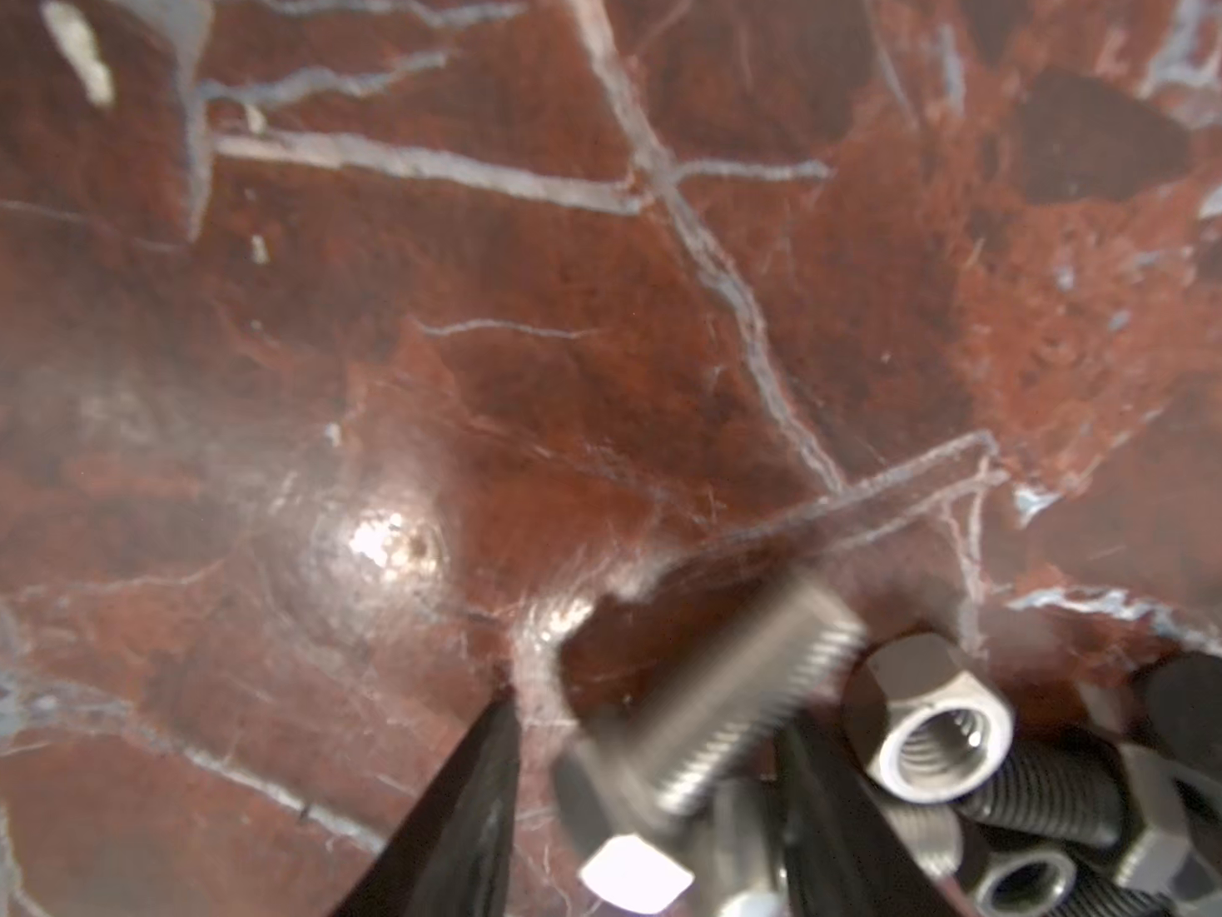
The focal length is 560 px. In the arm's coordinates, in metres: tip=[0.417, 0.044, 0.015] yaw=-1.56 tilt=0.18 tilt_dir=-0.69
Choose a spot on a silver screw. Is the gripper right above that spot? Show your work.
Silver screw: at (727, 714)
Where the gripper would land: (645, 739)
Gap right in the picture ~ 0.011 m
Gap up in the picture ~ 0.012 m
Picture right, in the arm's axes = (cos(yaw), sin(yaw)) = (cos(-1.56), sin(-1.56)) = (0.011, -1.000)
Picture up, in the arm's axes = (-sin(yaw), cos(yaw)) = (1.000, 0.011)
Move = gap right * picture right + gap up * picture up = 0.011 * (0.011, -1.000) + 0.012 * (1.000, 0.011) = (0.012, -0.011) m
New position = tip + move = (0.417, 0.044) + (0.012, -0.011) = (0.429, 0.033) m
Length of the move = sqrt(0.012**2 + (-0.011)**2) = 0.016 m
Lined up (within 0.02 m)? 0.016 < 0.02, so yes
